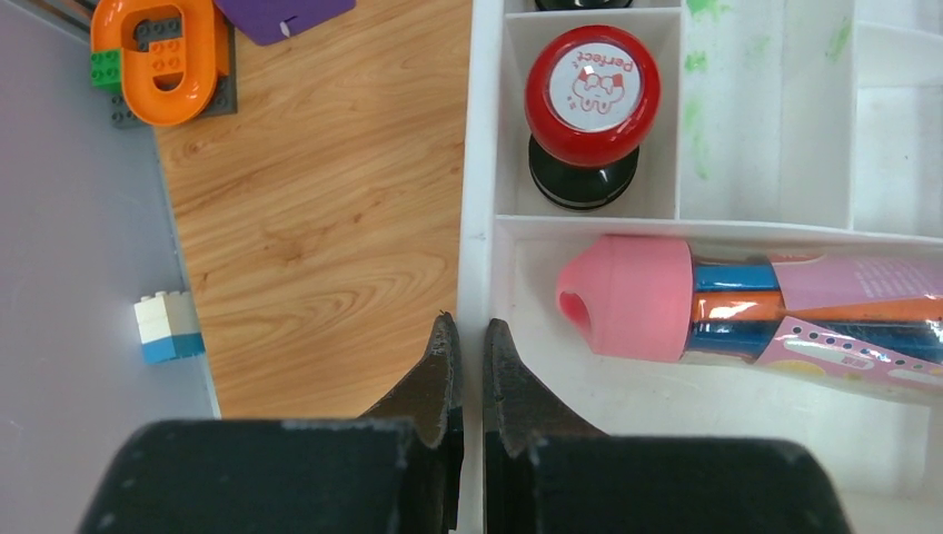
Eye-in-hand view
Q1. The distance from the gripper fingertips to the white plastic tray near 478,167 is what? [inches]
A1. approx. 1.9in

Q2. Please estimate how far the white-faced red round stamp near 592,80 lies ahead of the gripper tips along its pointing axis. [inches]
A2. approx. 1.3in

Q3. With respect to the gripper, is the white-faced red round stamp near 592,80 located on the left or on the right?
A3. right

